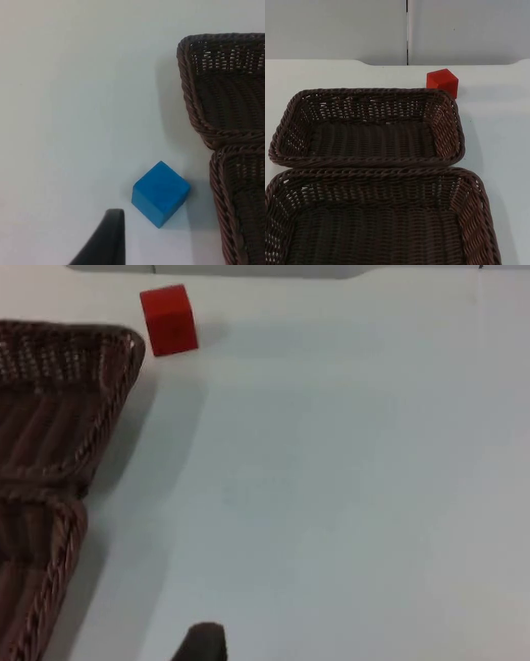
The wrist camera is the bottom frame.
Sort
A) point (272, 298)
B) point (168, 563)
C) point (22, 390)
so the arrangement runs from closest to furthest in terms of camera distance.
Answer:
1. point (168, 563)
2. point (22, 390)
3. point (272, 298)

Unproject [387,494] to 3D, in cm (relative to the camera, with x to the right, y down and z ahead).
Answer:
(10.0, 2.7, 51.3)

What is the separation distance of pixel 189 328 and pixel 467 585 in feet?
1.241

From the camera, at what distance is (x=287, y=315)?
70.3 cm

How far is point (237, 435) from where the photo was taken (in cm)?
57.5

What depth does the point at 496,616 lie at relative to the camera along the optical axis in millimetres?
430

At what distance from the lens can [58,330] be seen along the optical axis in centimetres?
58.7

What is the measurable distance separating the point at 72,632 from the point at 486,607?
29.5 cm

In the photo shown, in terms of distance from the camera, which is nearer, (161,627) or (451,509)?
(161,627)

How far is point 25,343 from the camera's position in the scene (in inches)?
23.48

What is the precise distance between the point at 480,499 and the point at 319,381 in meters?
0.201

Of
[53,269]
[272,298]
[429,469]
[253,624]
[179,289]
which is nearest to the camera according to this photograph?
[253,624]

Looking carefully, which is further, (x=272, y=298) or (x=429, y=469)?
(x=272, y=298)

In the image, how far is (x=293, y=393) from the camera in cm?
61.1

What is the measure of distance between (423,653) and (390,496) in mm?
141

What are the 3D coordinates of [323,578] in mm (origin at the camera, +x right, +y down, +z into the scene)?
(44, 87, 461)

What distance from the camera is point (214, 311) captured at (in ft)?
2.364

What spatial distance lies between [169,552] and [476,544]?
236 millimetres

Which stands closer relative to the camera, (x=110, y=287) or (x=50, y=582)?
(x=50, y=582)

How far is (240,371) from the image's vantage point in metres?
0.639

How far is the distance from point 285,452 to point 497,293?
0.329 m

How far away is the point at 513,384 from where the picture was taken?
1.963 ft

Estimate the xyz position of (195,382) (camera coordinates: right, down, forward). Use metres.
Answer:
(-0.070, -0.082, 0.633)
